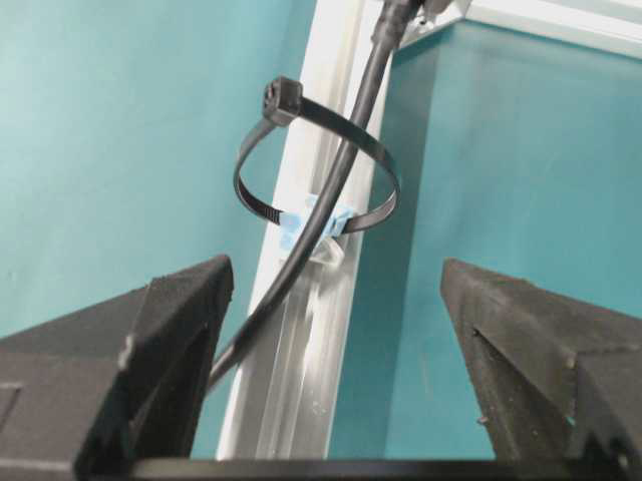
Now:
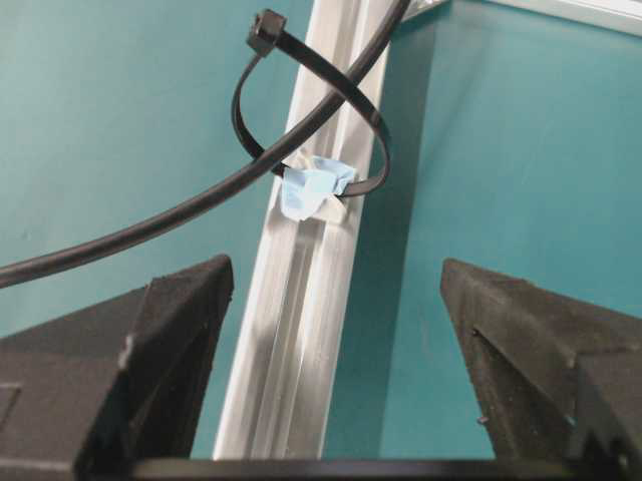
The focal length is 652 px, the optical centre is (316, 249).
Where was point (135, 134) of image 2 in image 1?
[128, 168]
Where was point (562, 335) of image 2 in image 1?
on the gripper
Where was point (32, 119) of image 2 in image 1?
[21, 153]
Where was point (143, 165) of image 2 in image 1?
[136, 200]
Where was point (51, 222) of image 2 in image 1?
[41, 261]
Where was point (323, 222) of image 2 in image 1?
[320, 265]
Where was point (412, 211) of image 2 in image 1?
[413, 246]
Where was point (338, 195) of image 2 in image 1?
[335, 237]
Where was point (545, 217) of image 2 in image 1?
[550, 251]
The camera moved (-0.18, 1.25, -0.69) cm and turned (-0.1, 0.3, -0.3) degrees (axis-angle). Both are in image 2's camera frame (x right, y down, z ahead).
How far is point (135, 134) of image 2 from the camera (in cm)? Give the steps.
Match in image 1: (128, 168)
Lens distortion: small
Without the rotation = (128, 168) rotated by (0.1, -0.3, 0.3) degrees = (125, 166)
Parallax in y = 166 − 134 = 32 px
Pixels from centre = 166 − 249 = -83 px
Depth = (focal length × move down − pixels from centre × move ahead) / parallax = (652 × 1.25 − (-83) × (-0.69)) / 32 = (815 − 57.27) / 32 = 757.73 / 32 = 23.7 cm
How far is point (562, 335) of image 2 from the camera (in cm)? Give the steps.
Match in image 1: it moves with the camera, so can't triangulate
Depth ≈ 9.9 cm
